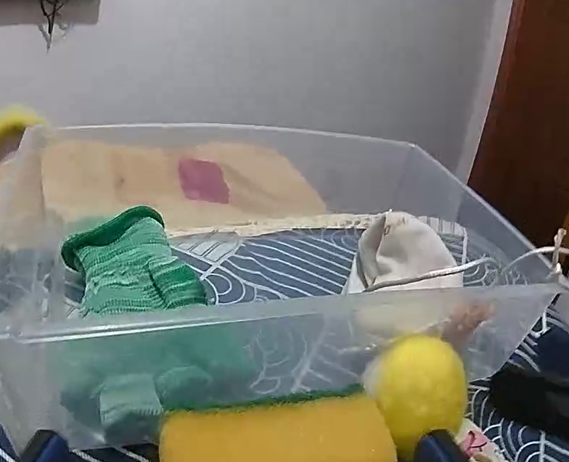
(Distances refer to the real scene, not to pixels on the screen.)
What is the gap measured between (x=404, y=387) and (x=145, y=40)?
1511mm

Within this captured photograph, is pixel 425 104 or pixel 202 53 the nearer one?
pixel 202 53

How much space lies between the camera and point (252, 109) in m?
1.684

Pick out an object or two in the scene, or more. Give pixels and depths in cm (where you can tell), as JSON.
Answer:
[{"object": "yellow ball", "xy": [422, 392], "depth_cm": 14.0}, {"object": "green glove", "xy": [128, 272], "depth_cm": 18.8}, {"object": "white sock", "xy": [403, 250], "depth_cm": 23.5}, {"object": "clear plastic bin", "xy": [244, 323]}, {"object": "wooden door", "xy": [563, 47], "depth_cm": 172.8}]

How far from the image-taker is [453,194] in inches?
11.01

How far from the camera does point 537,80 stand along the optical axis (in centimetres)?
189.5

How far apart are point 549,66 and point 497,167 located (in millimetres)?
624

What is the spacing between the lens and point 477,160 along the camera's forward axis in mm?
2280

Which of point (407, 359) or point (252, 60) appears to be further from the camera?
point (252, 60)

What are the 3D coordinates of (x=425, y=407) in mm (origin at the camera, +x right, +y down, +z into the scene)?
(50, 58, 139)

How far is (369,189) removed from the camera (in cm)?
32.3

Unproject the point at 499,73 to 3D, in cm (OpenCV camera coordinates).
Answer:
(115.2, -88.7, 210.6)

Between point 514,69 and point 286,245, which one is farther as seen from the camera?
point 514,69

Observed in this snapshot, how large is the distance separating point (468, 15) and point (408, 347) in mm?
2331

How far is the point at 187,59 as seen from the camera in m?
1.480

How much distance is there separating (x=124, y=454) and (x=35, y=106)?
1461 millimetres

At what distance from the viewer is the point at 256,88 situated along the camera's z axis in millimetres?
1654

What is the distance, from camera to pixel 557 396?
0.359 ft
